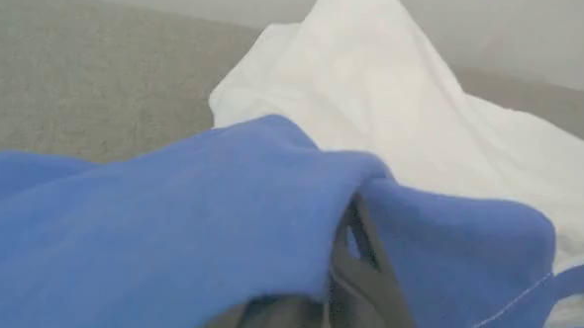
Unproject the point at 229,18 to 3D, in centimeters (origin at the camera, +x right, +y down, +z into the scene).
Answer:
(-7.1, -16.7, 56.2)

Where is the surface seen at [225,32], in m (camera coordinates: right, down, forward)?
(-0.049, -0.098, 0.366)

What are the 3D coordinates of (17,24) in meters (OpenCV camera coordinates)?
(-0.160, -0.082, 0.297)

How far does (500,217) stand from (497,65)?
0.636 meters

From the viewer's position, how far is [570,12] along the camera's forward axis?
0.646m

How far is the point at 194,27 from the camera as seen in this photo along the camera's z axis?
0.358 m

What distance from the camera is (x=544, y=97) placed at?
0.515m

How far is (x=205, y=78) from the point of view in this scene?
0.320 meters

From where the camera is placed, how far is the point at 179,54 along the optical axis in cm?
32.7

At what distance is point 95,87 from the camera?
11.06 inches

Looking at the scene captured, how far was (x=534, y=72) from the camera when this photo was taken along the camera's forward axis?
72.6cm

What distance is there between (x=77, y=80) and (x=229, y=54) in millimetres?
104

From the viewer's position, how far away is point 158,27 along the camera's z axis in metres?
0.343

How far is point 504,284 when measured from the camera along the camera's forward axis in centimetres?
14.6

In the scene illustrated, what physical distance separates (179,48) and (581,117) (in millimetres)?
442
